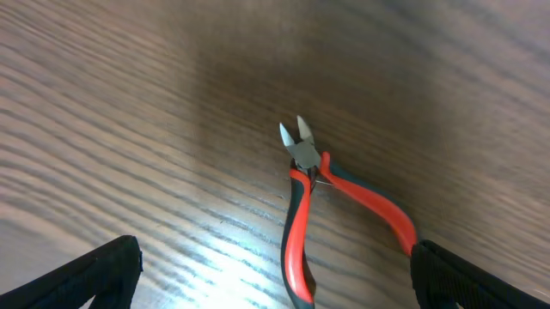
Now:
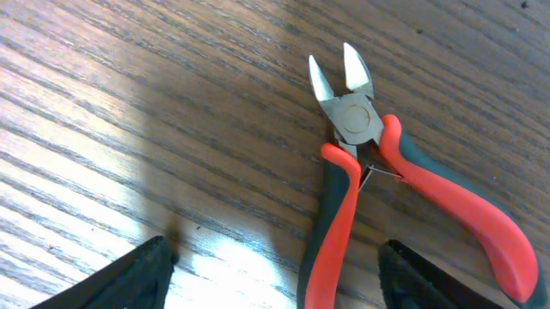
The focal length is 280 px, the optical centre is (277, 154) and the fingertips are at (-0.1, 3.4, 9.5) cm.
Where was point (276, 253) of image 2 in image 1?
[268, 236]
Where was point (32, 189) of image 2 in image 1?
[125, 203]
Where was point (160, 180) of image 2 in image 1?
[199, 194]
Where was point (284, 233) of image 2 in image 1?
[272, 223]
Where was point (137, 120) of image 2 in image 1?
[187, 161]
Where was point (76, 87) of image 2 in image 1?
[154, 144]
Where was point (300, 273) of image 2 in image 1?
[281, 248]
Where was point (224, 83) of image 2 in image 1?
[235, 139]
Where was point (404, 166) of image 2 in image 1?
[334, 179]
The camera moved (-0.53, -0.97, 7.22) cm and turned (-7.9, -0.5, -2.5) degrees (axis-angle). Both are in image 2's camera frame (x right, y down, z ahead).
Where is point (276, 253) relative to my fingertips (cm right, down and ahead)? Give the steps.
Same point in image 1: (268, 236)
Lens distortion: small
Corrected for the turn = (268, 236) rotated by (7.9, 0.5, 2.5) degrees = (268, 195)
Disparity in y = 195 - 253 = -58 px
Pixels from centre = 195 - 154 = 41 px
Depth = (focal length · move down - pixels from centre · move ahead) / disparity = (280 · (-0.97) - 41 · 7.22) / (-58) = (-271.6 - 296.02) / (-58) = -567.62 / (-58) = 9.8 cm
Right of the camera = (x - centre x) · depth / focal length = (276 - 277) · 9.8 / 280 = 0.0 cm
Down from the camera = (y - centre y) · depth / focal length = (253 - 154) · 9.8 / 280 = 3.5 cm
Offset = (right, down, depth) - fingertips = (0.0, 3.5, 9.8) - (-0.1, 3.4, 9.5) = (0.1, 0.1, 0.3) cm
Between the fingers? yes
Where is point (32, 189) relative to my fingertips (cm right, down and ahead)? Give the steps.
Same point in image 1: (125, 203)
Lens distortion: small
Corrected for the turn = (125, 203) rotated by (7.9, 0.5, 2.5) degrees = (129, 157)
Disparity in x = 129 - 32 = 97 px
Pixels from centre = 129 - 277 = -148 px
Depth = (focal length · move right - pixels from centre · move ahead) / disparity = (280 · (-0.53) - (-148) · 7.22) / 97 = (-148.4 - (-1068.56)) / 97 = 920.16 / 97 = 9.5 cm
Right of the camera = (x - centre x) · depth / focal length = (32 - 277) · 9.5 / 280 = -8.3 cm
Down from the camera = (y - centre y) · depth / focal length = (189 - 154) · 9.5 / 280 = 1.2 cm
Offset = (right, down, depth) - fingertips = (-8.3, 1.2, 9.5) - (-0.1, 3.4, 9.5) = (-8.2, -2.2, 0.0) cm
Between the fingers? no
